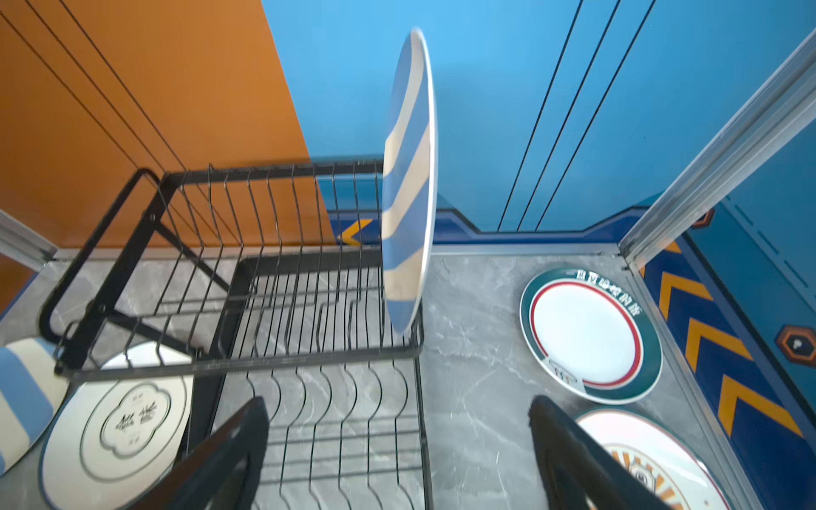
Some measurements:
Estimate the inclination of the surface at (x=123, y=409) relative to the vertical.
Roughly 88 degrees.
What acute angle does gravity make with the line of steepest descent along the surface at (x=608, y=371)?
Roughly 78 degrees.
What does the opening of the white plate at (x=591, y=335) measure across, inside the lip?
Roughly 18 cm.
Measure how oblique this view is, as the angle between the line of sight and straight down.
Roughly 35 degrees.
